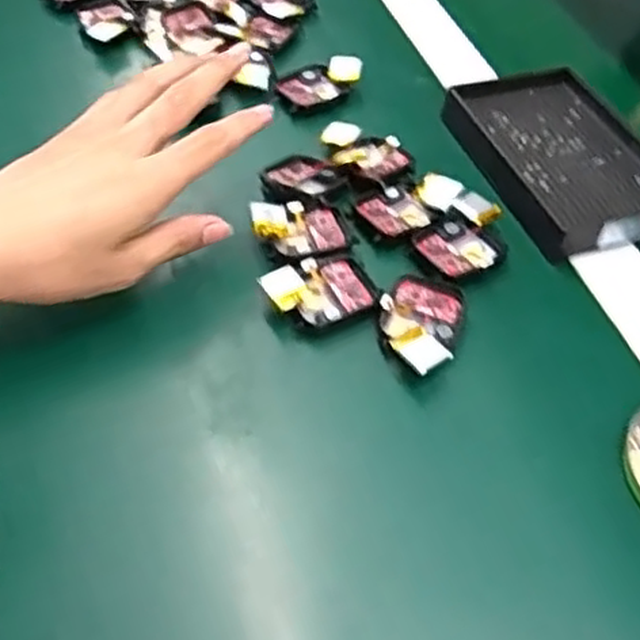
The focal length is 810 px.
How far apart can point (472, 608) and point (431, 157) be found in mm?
263

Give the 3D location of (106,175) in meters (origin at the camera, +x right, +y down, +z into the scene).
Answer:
(-0.095, -0.064, 0.351)

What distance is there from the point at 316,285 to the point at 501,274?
0.095m

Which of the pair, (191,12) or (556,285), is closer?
(556,285)

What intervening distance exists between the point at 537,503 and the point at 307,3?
40.1 cm

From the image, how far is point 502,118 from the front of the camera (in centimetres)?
48.8

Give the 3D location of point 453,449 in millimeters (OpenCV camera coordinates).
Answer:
(58, 55, 360)

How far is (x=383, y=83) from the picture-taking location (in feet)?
1.709

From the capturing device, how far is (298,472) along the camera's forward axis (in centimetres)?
35.4

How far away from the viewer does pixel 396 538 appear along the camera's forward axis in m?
0.337

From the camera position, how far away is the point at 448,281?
409mm

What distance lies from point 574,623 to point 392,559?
0.229 feet

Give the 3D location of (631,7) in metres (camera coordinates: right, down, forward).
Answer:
(0.530, -0.532, 1.339)

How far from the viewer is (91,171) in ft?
1.153

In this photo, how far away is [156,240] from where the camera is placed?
378 millimetres

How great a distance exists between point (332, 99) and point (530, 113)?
12.3 centimetres

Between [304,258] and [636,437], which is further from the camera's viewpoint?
[304,258]

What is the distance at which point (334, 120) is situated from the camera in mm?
492

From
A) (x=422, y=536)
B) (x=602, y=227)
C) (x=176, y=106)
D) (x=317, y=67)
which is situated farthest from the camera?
(x=317, y=67)

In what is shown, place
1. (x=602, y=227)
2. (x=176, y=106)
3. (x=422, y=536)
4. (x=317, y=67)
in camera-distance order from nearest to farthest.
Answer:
(x=422, y=536)
(x=176, y=106)
(x=602, y=227)
(x=317, y=67)

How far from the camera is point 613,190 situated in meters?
0.449

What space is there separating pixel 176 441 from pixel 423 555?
113mm

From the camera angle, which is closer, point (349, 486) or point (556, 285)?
point (349, 486)
